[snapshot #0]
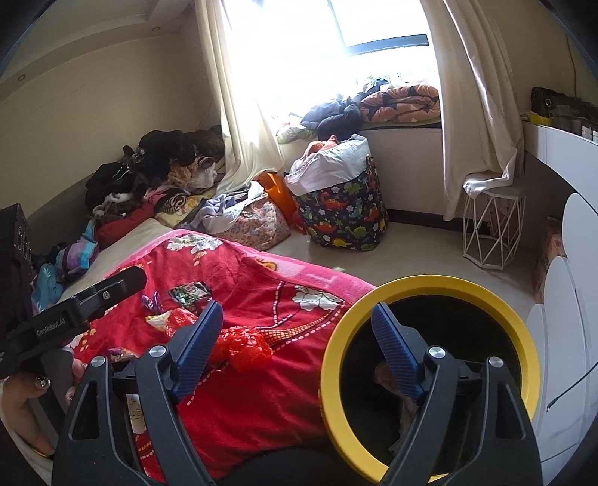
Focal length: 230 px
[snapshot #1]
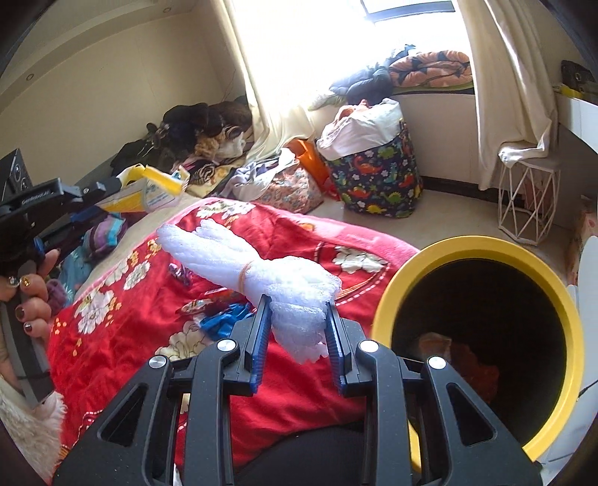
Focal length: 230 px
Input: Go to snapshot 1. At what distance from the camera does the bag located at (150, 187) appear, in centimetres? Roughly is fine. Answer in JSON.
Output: {"answer_cm": 16}
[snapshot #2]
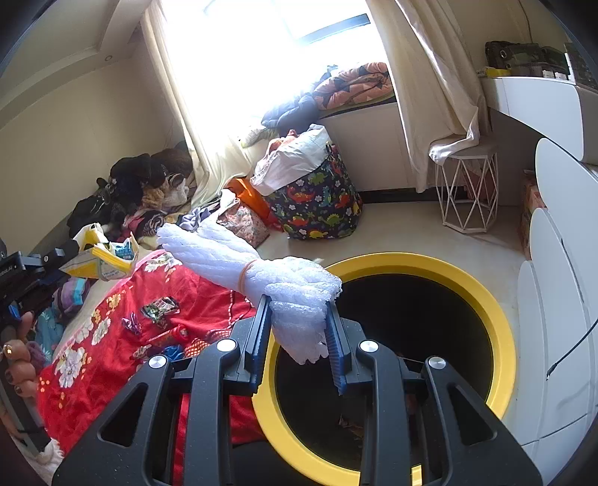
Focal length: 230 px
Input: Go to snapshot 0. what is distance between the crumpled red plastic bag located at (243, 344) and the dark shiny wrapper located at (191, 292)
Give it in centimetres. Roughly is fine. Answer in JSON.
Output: {"answer_cm": 21}
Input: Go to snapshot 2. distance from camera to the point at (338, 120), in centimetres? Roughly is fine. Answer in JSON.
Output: {"answer_cm": 123}
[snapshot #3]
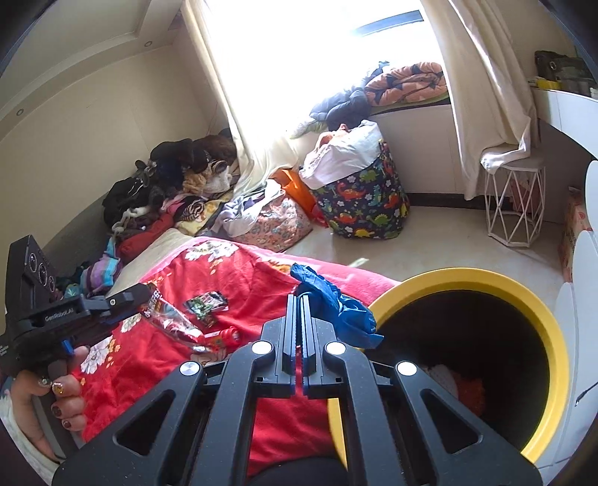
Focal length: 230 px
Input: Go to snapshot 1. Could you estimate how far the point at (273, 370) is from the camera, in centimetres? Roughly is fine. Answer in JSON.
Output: {"answer_cm": 23}
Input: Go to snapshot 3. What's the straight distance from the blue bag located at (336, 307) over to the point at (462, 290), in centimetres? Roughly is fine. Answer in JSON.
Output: {"answer_cm": 20}
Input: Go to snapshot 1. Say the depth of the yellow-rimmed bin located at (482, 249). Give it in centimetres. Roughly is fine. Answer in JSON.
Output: {"answer_cm": 21}
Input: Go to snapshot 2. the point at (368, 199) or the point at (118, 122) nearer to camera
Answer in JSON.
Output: {"answer": "point at (368, 199)"}
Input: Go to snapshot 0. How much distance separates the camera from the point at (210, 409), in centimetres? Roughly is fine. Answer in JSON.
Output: {"answer_cm": 21}
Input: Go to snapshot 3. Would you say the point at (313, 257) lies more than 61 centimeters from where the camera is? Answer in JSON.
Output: {"answer": true}
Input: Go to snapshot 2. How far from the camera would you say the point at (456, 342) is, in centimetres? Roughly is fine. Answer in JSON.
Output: {"answer_cm": 22}
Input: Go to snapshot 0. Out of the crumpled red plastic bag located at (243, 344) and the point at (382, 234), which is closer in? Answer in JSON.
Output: {"answer": "crumpled red plastic bag located at (243, 344)"}
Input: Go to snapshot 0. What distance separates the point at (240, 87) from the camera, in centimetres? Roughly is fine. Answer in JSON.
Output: {"answer_cm": 148}
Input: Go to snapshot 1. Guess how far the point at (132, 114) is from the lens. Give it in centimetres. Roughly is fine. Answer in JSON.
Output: {"answer_cm": 162}
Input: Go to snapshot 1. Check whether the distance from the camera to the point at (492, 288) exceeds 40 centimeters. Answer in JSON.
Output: {"answer": false}
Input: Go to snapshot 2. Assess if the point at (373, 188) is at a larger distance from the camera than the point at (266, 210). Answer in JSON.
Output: {"answer": false}
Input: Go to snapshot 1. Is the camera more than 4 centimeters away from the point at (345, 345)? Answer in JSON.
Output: {"answer": true}
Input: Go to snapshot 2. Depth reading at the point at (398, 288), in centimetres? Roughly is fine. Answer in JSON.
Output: {"answer_cm": 27}
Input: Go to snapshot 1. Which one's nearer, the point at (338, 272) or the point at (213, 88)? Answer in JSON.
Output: {"answer": "point at (338, 272)"}
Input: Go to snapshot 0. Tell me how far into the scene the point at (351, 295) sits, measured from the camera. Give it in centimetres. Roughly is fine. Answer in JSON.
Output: {"answer_cm": 37}
